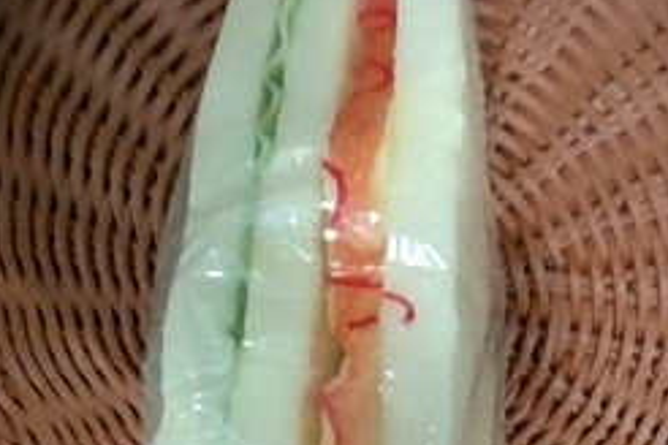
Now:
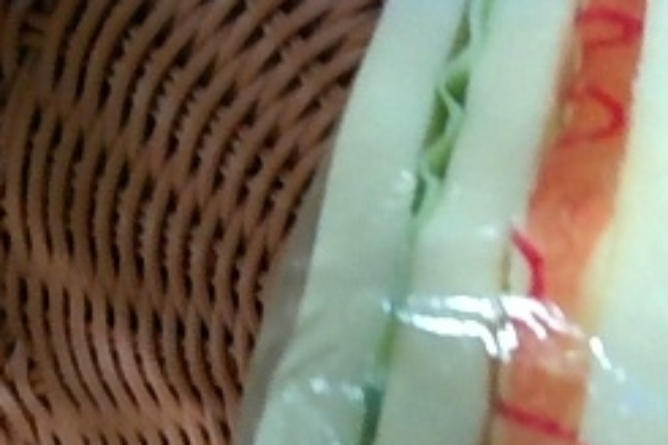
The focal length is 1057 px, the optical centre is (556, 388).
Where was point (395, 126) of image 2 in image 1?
[236, 108]
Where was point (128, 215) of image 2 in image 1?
[62, 235]
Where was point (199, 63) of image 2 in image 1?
[98, 105]
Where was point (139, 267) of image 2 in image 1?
[77, 274]
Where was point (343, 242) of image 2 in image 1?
[208, 191]
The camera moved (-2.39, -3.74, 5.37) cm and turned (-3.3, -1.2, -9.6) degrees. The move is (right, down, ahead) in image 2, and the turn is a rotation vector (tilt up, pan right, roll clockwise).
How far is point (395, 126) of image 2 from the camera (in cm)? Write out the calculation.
In image 1: (236, 108)
Lens distortion: small
With the camera's turn undone = (236, 108) rotated by (3.3, 1.2, 9.6) degrees = (311, -5)
Parallax in y = -5 − 126 = -131 px
Pixels from centre = -5 − 388 = -393 px
Depth = (focal length × move down − pixels from centre × move ahead) ÷ parallax = (1057 × (-3.74) − (-393) × 5.37) ÷ (-131) = (-3953.18 − (-2110.41)) ÷ (-131) = -1842.77 ÷ (-131) = 14.1 cm
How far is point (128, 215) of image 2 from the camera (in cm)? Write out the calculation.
In image 1: (62, 235)
Lens distortion: small
With the camera's turn undone = (62, 235) rotated by (3.3, 1.2, 9.6) degrees = (120, 95)
Parallax in y = 95 − 215 = -120 px
Pixels from centre = 95 − 388 = -293 px
Depth = (focal length × move down − pixels from centre × move ahead) ÷ parallax = (1057 × (-3.74) − (-293) × 5.37) ÷ (-120) = (-3953.18 − (-1573.41)) ÷ (-120) = -2379.77 ÷ (-120) = 19.8 cm
